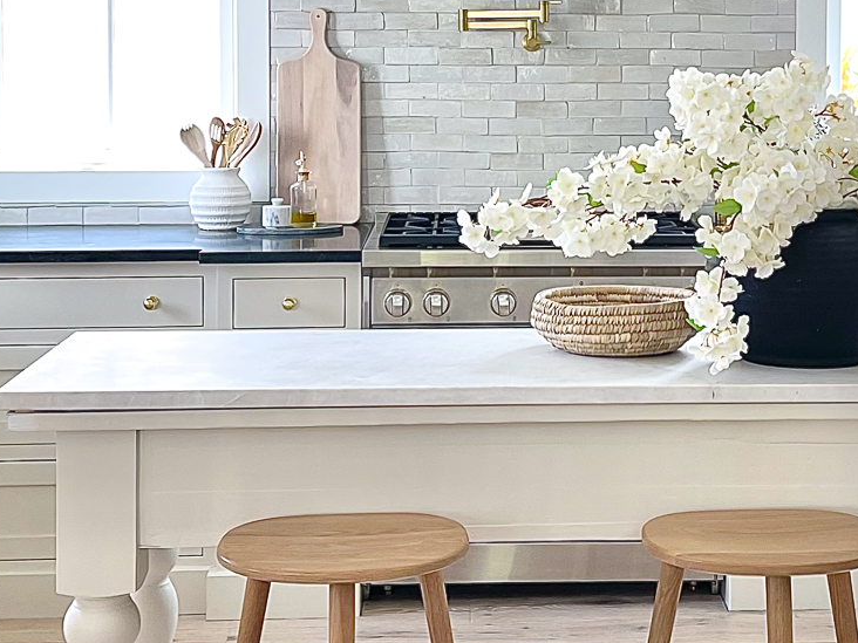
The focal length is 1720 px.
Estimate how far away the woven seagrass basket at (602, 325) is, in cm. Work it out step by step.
Edge pixels: (530, 320), (690, 320)
Real size ≈ 25.9 cm
Size in pixels = 690 − 530 = 160 px
Depth = focal length × real size ÷ size in pixels = 1720 × 25.9 ÷ 160 = 278.4 cm
